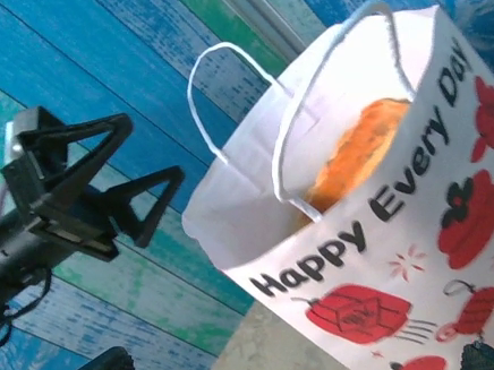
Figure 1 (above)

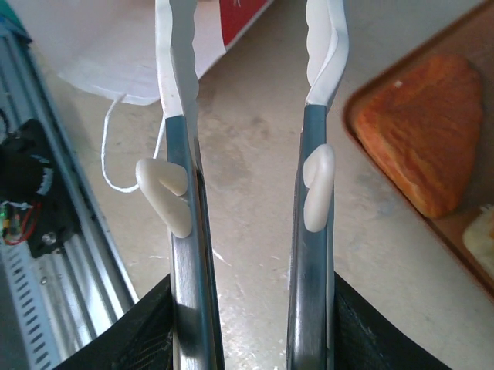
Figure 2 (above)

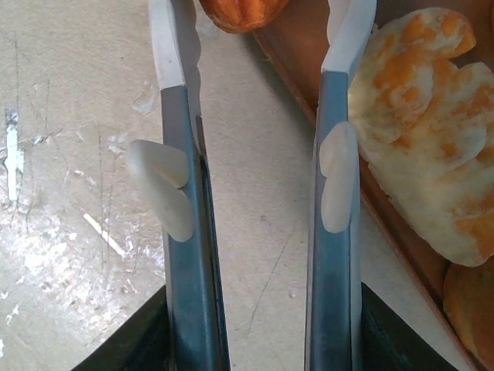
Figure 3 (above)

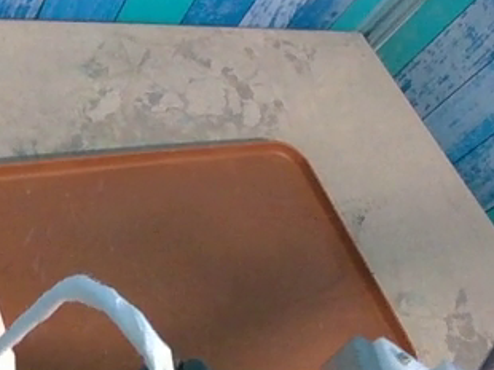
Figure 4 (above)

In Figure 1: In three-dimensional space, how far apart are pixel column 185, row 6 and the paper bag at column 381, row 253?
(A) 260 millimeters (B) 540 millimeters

B

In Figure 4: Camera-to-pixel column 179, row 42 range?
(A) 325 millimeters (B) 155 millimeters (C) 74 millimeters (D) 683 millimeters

D

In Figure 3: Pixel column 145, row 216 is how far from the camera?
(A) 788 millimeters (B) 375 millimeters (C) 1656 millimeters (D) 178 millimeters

D

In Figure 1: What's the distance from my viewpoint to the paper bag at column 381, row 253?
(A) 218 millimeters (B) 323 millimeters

A

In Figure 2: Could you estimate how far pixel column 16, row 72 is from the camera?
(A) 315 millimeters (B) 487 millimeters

B

